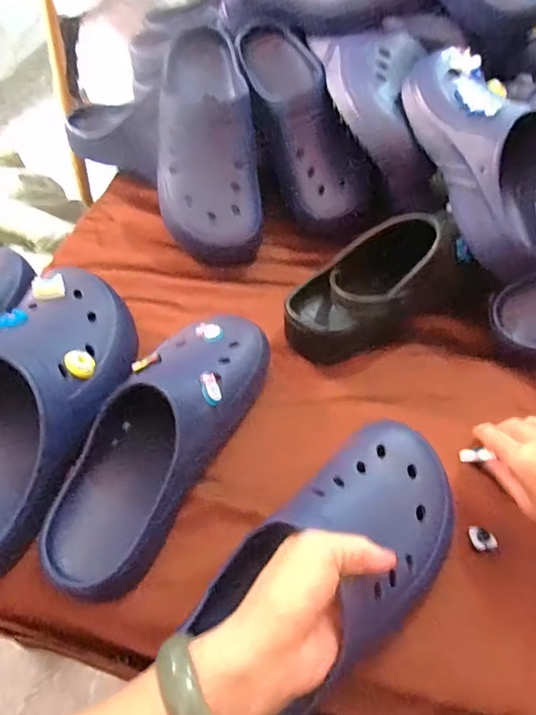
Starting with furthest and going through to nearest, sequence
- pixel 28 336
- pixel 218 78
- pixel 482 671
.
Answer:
pixel 218 78 → pixel 28 336 → pixel 482 671

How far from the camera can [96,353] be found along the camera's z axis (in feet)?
1.493

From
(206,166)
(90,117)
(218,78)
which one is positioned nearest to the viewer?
(206,166)

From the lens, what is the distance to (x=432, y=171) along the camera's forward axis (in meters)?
0.520

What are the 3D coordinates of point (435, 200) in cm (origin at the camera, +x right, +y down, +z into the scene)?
(17.7, -16.6, 53.3)

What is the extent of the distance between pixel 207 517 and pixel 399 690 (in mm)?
182

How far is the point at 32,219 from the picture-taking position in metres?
0.937

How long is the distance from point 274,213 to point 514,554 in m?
0.426

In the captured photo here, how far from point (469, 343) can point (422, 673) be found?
0.313 metres

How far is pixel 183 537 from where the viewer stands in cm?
40.6

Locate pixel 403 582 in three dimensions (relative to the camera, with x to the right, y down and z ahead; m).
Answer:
(0.090, 0.149, 0.335)

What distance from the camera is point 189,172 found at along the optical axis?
1.836 feet

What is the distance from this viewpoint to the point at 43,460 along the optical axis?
1.266ft

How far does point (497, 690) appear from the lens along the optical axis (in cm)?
34.1

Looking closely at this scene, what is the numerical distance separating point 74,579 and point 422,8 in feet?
2.838

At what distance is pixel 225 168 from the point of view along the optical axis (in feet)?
1.817

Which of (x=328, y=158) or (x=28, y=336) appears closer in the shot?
(x=28, y=336)

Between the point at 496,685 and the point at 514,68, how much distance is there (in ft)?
2.514

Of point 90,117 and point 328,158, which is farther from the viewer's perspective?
point 90,117

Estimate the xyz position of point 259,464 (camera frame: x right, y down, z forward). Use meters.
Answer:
(-0.008, 0.093, 0.442)

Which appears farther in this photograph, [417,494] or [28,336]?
[28,336]

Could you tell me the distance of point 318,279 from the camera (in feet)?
1.736

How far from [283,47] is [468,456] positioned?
54.3 centimetres
